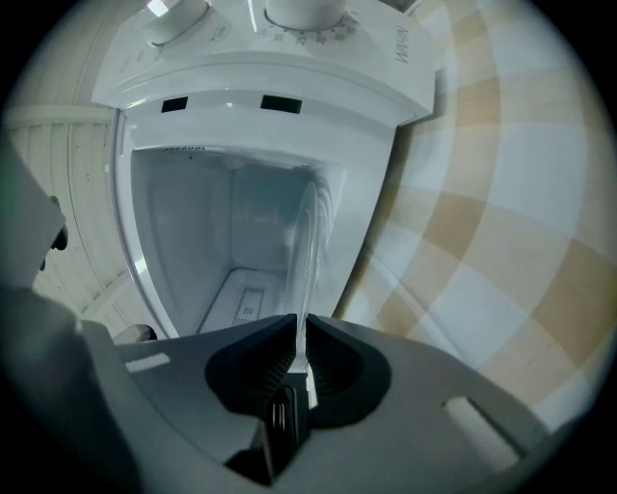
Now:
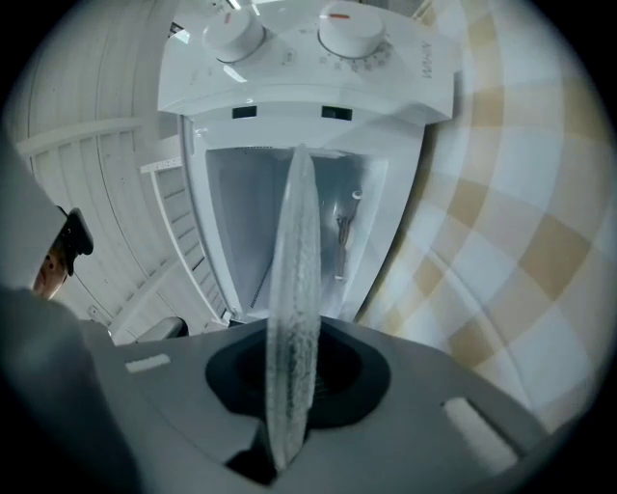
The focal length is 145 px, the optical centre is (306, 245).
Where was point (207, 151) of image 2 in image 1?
[133, 152]
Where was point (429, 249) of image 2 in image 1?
[398, 283]
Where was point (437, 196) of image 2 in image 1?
[409, 216]
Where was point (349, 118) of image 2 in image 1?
[297, 111]
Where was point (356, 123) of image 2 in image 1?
[306, 118]
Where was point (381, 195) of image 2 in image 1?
[337, 214]
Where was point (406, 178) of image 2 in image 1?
[370, 193]
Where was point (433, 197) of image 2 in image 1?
[404, 217]
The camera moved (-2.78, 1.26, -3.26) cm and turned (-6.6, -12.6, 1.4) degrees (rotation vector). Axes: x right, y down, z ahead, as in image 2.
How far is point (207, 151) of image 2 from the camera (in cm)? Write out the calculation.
Same point in image 1: (133, 152)
Lens distortion: too large to triangulate
Depth ≈ 11.6 cm
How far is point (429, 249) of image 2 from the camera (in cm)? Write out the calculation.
Same point in image 1: (398, 283)
Lens distortion: too large to triangulate
Depth ≈ 11.3 cm
